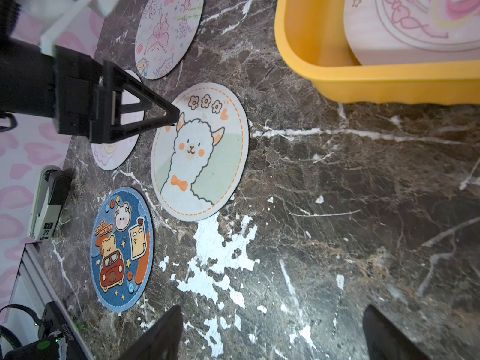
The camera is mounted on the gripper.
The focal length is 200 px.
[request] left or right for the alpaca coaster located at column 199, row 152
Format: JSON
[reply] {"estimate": "left"}
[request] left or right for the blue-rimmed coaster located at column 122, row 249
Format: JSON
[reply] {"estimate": "left"}
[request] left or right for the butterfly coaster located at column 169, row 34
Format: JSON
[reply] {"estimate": "left"}
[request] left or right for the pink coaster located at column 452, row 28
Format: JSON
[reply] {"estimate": "right"}
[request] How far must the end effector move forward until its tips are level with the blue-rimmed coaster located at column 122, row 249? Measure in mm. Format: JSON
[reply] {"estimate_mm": 179}
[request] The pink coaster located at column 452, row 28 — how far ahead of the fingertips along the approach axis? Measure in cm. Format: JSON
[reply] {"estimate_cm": 11}
